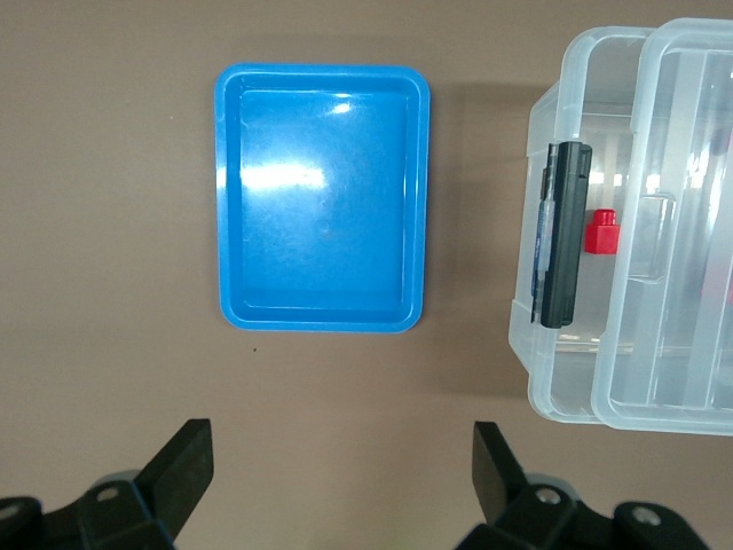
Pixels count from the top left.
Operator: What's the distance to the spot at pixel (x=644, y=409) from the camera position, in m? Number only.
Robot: 0.458
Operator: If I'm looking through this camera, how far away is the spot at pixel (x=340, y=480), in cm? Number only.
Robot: 65.1
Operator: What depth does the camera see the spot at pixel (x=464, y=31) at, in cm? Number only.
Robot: 55.3
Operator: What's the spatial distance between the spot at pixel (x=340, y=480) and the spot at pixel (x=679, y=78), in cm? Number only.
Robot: 63.7
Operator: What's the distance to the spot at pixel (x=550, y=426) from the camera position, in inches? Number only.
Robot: 25.2
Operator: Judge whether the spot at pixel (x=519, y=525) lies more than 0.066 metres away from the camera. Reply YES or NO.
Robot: YES.
